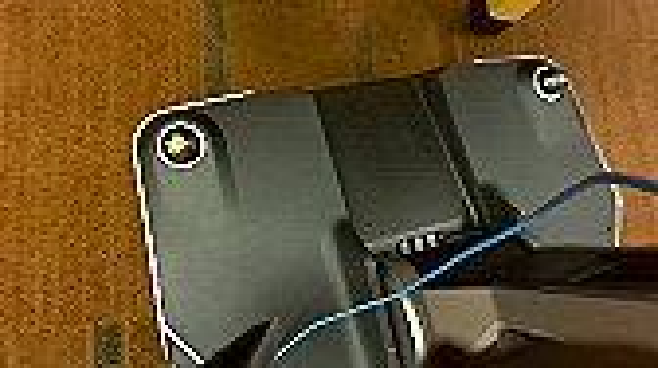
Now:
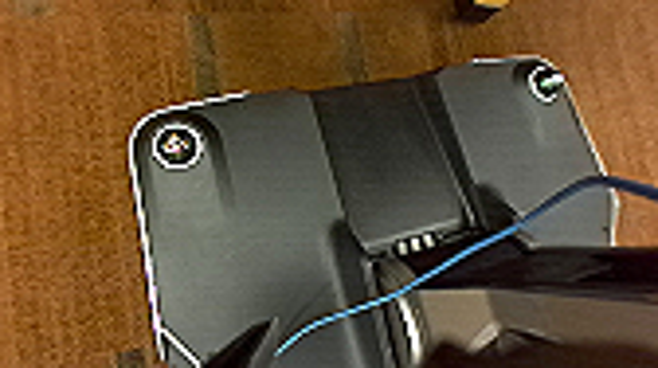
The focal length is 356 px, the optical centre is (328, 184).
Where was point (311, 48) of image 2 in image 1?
[321, 45]
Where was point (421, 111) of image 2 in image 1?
[422, 110]
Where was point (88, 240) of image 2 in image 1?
[79, 211]
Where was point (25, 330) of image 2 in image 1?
[6, 295]
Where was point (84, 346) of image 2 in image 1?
[62, 315]
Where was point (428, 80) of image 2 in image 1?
[432, 79]
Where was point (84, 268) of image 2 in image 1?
[72, 238]
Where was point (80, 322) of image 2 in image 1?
[61, 293]
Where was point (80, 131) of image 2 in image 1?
[83, 102]
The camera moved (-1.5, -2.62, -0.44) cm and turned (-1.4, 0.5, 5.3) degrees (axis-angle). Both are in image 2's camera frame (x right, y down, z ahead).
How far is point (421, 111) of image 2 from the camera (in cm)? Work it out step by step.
Same point in image 1: (422, 110)
Lens distortion: small
Corrected for the turn = (422, 110) rotated by (1.4, -0.5, -5.3) degrees = (412, 93)
Disparity in y = 93 - 111 = -18 px
Pixels from centre = 93 - 184 = -91 px
Depth = (focal length × move down - pixels from centre × move ahead) / disparity = (356 × (-2.62) - (-91) × (-0.44)) / (-18) = (-932.72 - 40.04) / (-18) = -972.76 / (-18) = 54.0 cm
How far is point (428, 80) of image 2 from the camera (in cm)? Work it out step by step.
Same point in image 1: (432, 79)
Lens distortion: small
Corrected for the turn = (432, 79) rotated by (1.4, -0.5, -5.3) degrees = (419, 61)
Disparity in y = 61 - 80 = -19 px
Pixels from centre = 61 - 184 = -123 px
Depth = (focal length × move down - pixels from centre × move ahead) / disparity = (356 × (-2.62) - (-123) × (-0.44)) / (-19) = (-932.72 - 54.12) / (-19) = -986.84 / (-19) = 51.9 cm
